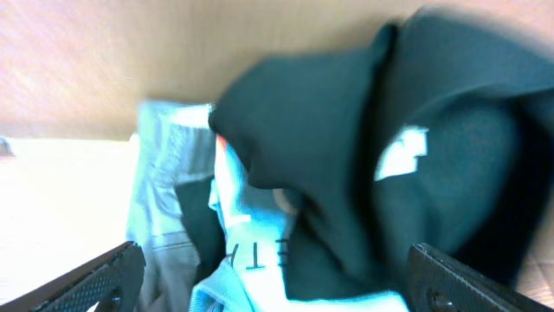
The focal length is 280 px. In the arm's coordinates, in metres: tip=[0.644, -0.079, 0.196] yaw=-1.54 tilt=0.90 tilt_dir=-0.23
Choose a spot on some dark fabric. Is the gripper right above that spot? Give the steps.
Dark fabric: pixel (308, 117)
Where the gripper would land: (242, 265)
Error right in the image ≈ 0.017 m
Error up in the image ≈ 0.062 m
Image right, in the arm's axes = (cos(yaw), sin(yaw)) = (cos(-1.54), sin(-1.54)) = (0.031, -1.000)
Image up, in the arm's axes = (-sin(yaw), cos(yaw)) = (1.000, 0.031)
Move = error right × image right + error up × image up = 0.017 × (0.031, -1.000) + 0.062 × (1.000, 0.031) = (0.063, -0.015) m
Target = tip + move = (0.644, -0.079) + (0.063, -0.015) = (0.707, -0.094) m
Distance to move = √(0.063² + (-0.015)²) = 0.065 m
Lined up (within 0.02 m)? 0.065 ≥ 0.02, so no
